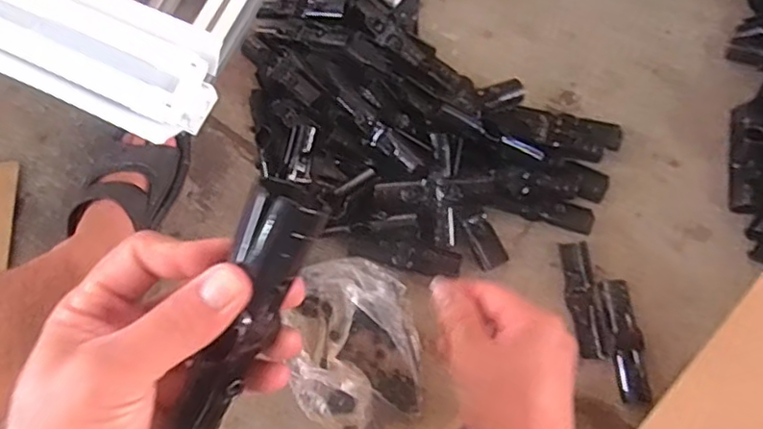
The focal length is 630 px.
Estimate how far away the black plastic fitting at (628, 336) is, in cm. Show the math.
Edges: (616, 279), (637, 407)
Actual span ≈ 13.8 cm
Span in pixels = √((637 - 616)² + (407 - 279)²) = 130 px
Distance from the camera = focal length · actual span / span in pixels = 630 · 13.8 / 130 = 66.9 cm
